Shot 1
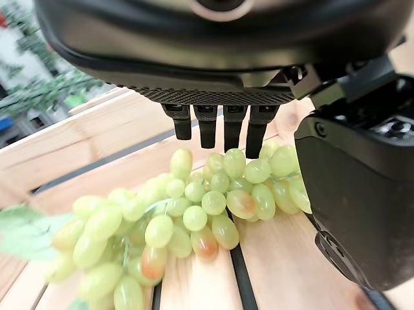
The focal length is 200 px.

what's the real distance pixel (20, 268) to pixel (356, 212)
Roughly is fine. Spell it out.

Thirty-two centimetres.

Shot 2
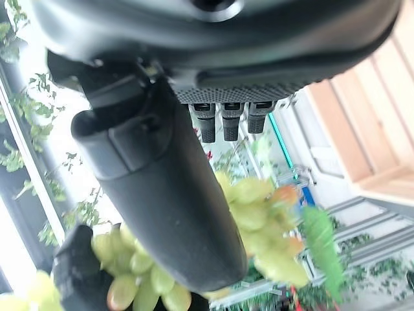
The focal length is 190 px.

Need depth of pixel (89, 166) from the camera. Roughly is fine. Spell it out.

Six centimetres.

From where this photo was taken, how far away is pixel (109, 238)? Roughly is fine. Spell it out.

Sixteen centimetres.

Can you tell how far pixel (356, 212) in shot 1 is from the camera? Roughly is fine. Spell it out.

Six centimetres.

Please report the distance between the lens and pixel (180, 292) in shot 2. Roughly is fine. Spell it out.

Sixteen centimetres.

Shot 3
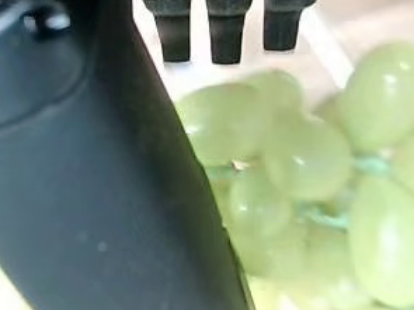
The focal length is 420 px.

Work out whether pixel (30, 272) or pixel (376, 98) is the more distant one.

Pixel (376, 98).

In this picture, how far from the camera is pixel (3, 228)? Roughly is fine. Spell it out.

Six centimetres.

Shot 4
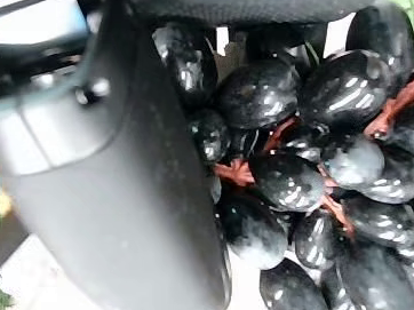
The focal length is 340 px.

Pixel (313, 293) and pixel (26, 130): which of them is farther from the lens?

Pixel (313, 293).

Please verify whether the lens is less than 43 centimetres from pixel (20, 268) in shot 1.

Yes.

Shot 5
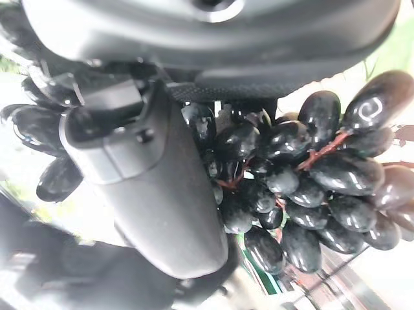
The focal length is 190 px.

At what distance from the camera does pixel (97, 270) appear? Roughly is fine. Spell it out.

Fourteen centimetres.

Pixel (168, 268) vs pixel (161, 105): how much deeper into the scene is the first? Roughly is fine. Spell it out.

Four centimetres.

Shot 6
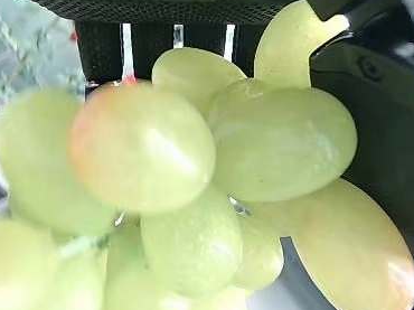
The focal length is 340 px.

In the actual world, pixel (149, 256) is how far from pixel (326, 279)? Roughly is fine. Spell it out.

Four centimetres.

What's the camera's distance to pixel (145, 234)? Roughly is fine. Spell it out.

Eight centimetres.

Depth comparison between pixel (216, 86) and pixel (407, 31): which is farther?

Pixel (216, 86).

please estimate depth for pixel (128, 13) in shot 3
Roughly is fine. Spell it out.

Six centimetres.

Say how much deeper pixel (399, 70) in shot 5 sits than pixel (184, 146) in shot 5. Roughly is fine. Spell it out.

Two centimetres.

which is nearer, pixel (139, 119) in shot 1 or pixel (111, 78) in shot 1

Pixel (111, 78) in shot 1.

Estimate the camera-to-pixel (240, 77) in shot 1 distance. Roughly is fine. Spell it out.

Six centimetres.

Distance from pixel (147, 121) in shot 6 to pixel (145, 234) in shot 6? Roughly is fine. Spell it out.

Three centimetres.

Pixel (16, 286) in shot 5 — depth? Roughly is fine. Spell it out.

Twelve centimetres.

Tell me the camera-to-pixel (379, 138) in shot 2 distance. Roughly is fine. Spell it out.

Forty-five centimetres.

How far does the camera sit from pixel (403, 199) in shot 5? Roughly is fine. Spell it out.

Eleven centimetres.

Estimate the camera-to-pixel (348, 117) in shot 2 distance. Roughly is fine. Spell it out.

Forty-six centimetres.

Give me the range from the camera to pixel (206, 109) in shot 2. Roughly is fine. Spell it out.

Fourteen centimetres.

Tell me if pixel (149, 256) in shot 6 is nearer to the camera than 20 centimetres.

Yes.

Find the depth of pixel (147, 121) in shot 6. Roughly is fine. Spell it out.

Seven centimetres.

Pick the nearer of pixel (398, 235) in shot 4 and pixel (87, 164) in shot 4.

Pixel (87, 164) in shot 4.

